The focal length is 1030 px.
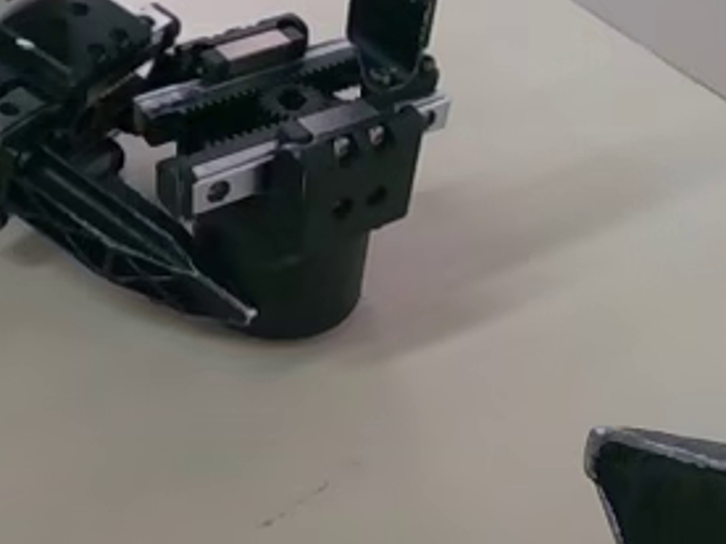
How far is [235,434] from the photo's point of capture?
24.4 cm

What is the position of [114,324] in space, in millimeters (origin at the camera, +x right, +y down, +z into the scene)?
(-66, 14, 268)

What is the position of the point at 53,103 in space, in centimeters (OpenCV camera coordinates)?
(-7.6, -4.1, 24.7)

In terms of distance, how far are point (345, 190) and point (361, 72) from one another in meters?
0.030

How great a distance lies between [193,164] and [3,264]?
0.088m

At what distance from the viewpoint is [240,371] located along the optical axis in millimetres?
259

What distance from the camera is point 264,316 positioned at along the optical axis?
0.849 feet

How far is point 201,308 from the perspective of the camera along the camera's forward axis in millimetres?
256

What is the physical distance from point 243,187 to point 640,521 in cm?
14.8

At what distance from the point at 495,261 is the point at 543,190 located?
37 millimetres

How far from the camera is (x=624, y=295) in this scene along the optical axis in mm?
289

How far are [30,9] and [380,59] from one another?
92 millimetres

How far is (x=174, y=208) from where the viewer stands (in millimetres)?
229

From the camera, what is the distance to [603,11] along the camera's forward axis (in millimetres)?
398

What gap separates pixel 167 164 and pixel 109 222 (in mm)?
34

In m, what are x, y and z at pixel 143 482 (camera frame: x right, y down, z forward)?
(-0.051, 0.049, 0.232)

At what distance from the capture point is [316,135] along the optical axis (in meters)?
0.230

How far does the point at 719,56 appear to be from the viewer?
0.381 metres
